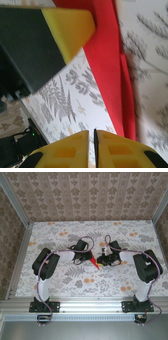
[request] Quick check: fingertips to the red paper at column 107, row 63, along the approach axis, how far in cm?
[reply] Only counting the approach direction, the red paper at column 107, row 63 is forward of the fingertip plane by 3.3 cm.
[request] Where does the red paper at column 107, row 63 sit, left or right, with respect to the gripper?
[reply] In the photo, the red paper at column 107, row 63 is found to the right of the gripper.
[request] In the end effector frame, what up/down move lines me up with the red paper at column 107, row 63 in cm?
[reply] Viewed through the wrist-mounted camera, the red paper at column 107, row 63 is displaced vertically from the gripper's boresight by 4.1 cm up.
